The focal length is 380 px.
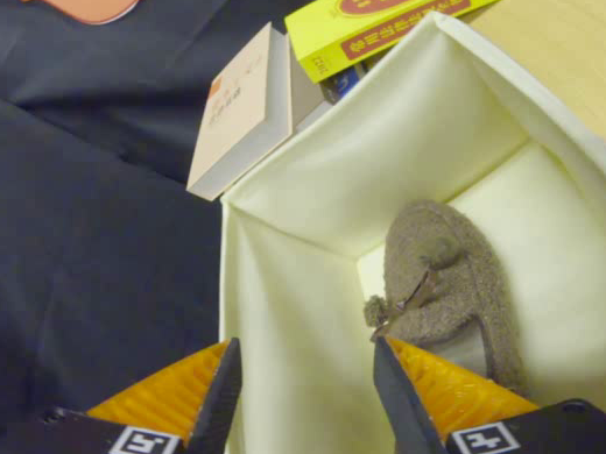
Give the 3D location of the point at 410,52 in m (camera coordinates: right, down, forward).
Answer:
(0.052, -0.094, 0.155)

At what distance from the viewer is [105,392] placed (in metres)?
0.645

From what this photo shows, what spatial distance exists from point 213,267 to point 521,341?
830mm

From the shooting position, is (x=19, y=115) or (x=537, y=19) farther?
(x=19, y=115)

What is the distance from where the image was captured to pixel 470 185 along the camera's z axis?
0.255 metres

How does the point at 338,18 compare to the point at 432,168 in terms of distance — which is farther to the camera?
the point at 338,18

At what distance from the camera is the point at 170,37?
2.130 feet

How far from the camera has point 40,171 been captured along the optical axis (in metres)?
0.701

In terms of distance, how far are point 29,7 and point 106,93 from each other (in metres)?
0.333

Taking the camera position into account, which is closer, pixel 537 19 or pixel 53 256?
pixel 537 19

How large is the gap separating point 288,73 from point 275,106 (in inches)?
2.45

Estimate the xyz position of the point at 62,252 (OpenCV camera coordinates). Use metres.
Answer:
(-0.520, 0.082, 0.693)

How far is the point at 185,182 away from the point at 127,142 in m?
0.204

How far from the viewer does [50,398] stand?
1.818 feet

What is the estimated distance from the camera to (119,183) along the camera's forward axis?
0.841 m

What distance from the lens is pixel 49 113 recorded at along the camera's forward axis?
740mm

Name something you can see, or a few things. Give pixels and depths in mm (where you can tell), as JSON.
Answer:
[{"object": "shoe", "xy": [449, 290]}, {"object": "yellow book", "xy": [393, 11], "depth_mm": 323}, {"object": "open storage box", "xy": [305, 217]}, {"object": "tan book", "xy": [242, 106], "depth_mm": 427}]

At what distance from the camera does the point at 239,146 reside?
1.309 feet
